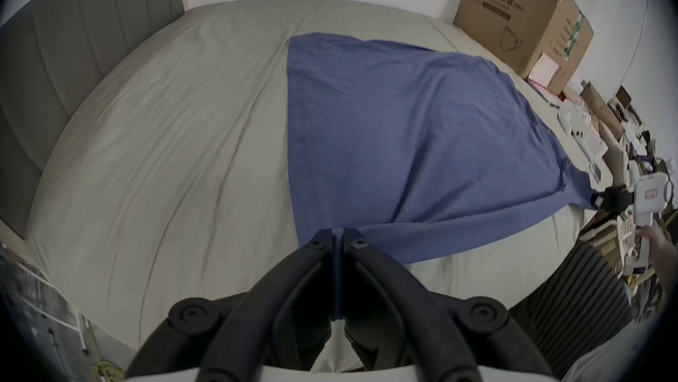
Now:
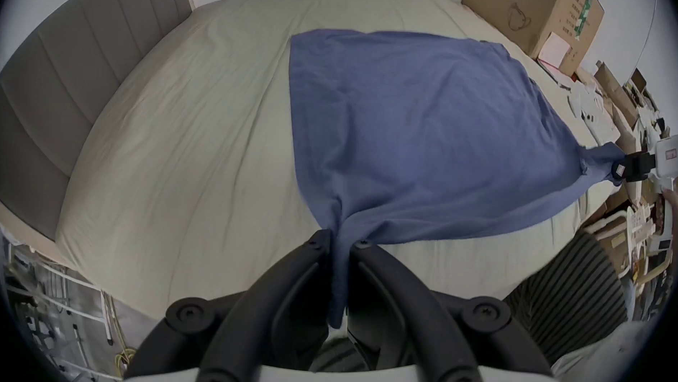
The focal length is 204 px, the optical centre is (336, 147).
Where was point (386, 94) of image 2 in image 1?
[389, 103]
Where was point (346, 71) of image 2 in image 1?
[346, 78]
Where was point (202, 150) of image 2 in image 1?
[183, 153]
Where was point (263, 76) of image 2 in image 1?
[257, 78]
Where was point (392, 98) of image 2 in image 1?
[396, 107]
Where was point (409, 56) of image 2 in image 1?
[409, 67]
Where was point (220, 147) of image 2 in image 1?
[203, 151]
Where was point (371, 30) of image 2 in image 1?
[368, 38]
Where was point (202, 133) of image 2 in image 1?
[184, 134]
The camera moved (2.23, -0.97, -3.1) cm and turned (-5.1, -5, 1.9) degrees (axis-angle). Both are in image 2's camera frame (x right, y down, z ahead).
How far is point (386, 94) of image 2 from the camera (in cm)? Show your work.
In image 1: (389, 103)
Lens distortion: small
Without the rotation = (389, 103) rotated by (5.1, 5, -1.9) degrees = (408, 80)
Parallax in x = 408 - 386 = 22 px
Pixels from centre = 408 - 336 = 72 px
Depth = (focal length · move right - pixels from centre · move ahead) / parallax = (204 · 2.23 - 72 · (-3.1)) / 22 = (454.92 - (-223.2)) / 22 = 678.12 / 22 = 30.8 cm
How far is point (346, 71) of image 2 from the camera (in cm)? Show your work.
In image 1: (346, 78)
Lens distortion: small
Without the rotation = (346, 78) rotated by (5.1, 5, -1.9) degrees = (362, 56)
Parallax in x = 362 - 346 = 16 px
Pixels from centre = 362 - 336 = 26 px
Depth = (focal length · move right - pixels from centre · move ahead) / parallax = (204 · 2.23 - 26 · (-3.1)) / 16 = (454.92 - (-80.6)) / 16 = 535.52 / 16 = 33.5 cm
